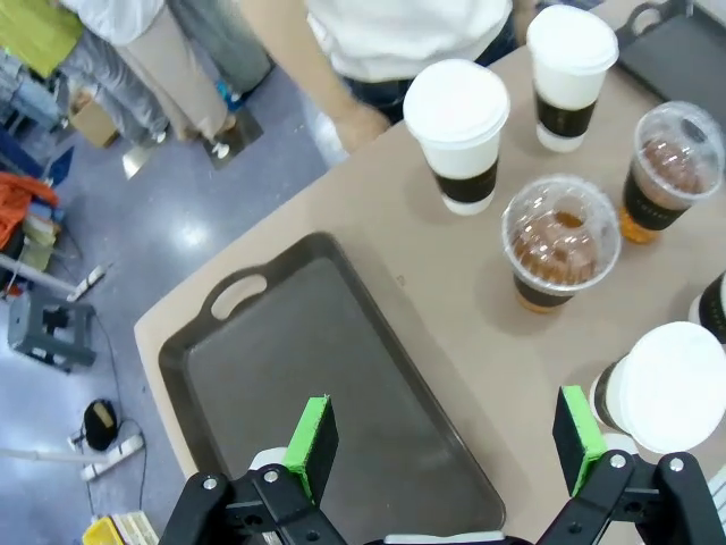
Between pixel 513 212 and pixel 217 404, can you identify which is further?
pixel 217 404

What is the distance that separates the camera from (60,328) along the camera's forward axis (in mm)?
1800

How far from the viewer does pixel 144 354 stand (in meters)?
0.547

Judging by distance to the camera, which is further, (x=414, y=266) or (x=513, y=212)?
(x=414, y=266)

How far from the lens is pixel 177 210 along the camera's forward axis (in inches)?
73.74

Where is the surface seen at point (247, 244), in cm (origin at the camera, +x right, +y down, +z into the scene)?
(-15.6, -4.6, 54.2)

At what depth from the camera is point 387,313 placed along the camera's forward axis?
17.95 inches

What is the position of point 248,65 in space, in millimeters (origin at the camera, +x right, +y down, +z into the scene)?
(-571, -1070, 1824)

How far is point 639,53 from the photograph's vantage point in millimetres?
447

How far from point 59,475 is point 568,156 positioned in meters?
2.624

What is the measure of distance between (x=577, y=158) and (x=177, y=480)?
1717mm

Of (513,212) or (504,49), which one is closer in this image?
(513,212)

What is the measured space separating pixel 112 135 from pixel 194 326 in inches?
98.83

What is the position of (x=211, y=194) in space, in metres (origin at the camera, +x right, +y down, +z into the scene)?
(-0.713, -0.395, 1.826)

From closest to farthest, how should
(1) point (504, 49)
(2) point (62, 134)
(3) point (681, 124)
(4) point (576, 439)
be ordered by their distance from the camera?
(4) point (576, 439) < (3) point (681, 124) < (1) point (504, 49) < (2) point (62, 134)

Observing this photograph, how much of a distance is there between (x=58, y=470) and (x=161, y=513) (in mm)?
908

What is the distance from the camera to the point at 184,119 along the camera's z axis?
181.3cm

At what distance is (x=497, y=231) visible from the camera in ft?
1.461

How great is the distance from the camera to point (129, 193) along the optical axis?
205.7 centimetres

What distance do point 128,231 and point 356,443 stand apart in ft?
6.642

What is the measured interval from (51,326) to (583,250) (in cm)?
236.1

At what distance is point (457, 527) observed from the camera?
0.360m

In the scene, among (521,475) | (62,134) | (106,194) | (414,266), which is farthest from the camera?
(62,134)
